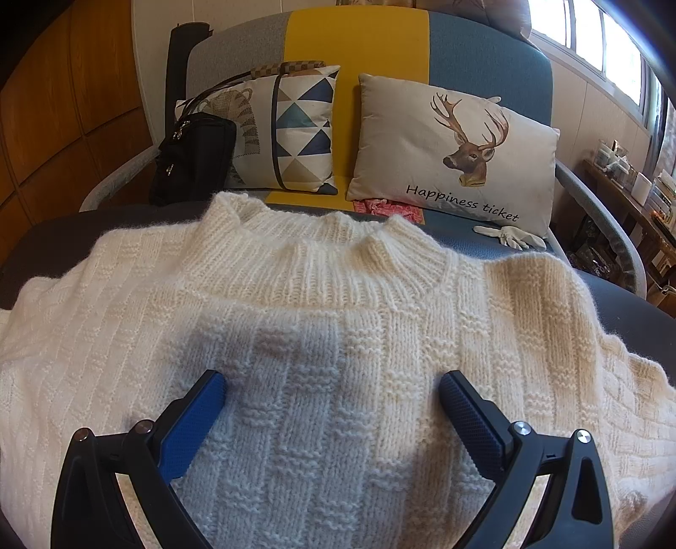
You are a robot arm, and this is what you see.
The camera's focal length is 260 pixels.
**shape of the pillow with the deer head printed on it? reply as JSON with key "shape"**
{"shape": "rectangular"}

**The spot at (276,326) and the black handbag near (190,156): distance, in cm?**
55.7

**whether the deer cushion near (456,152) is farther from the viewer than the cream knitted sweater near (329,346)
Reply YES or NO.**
YES

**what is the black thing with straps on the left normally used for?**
carrying personal items

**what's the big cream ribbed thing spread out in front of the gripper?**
a knitted sweater

